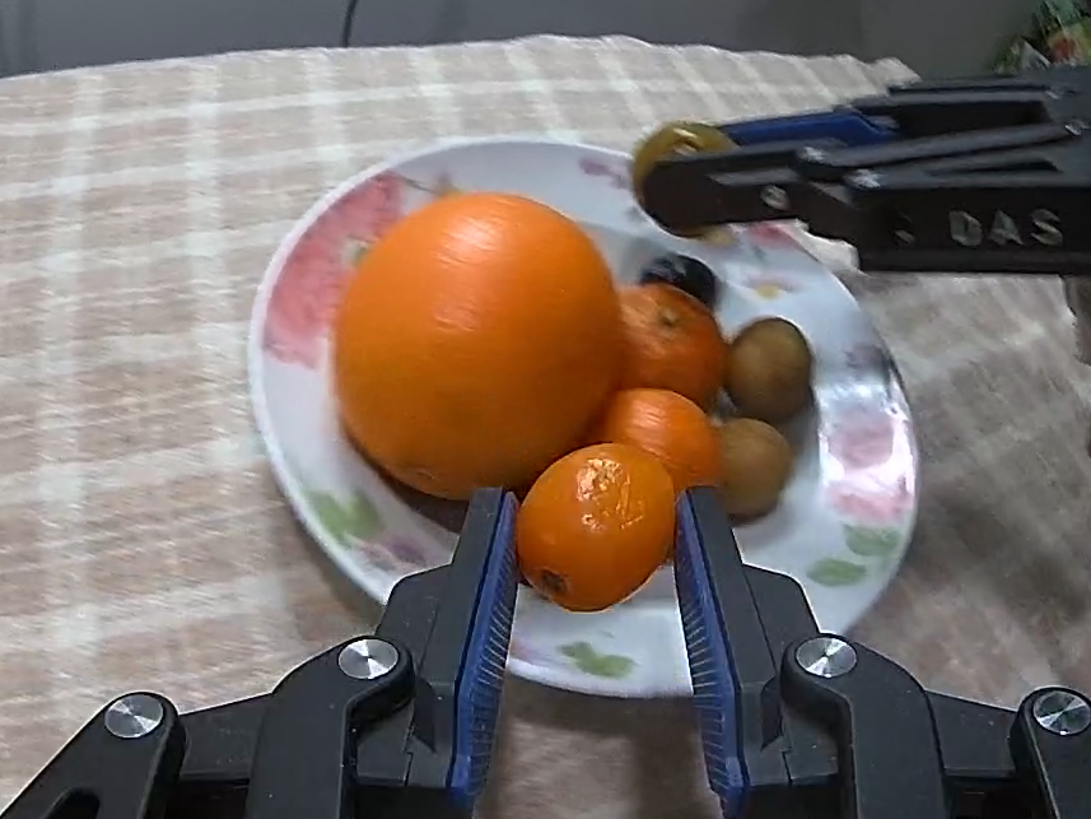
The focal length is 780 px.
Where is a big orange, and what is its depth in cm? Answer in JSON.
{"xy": [481, 316], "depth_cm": 15.4}
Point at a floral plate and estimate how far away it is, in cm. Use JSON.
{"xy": [842, 522], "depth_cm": 19.0}
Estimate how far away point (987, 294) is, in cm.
34.0
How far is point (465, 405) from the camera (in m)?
0.152
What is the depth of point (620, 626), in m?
0.158
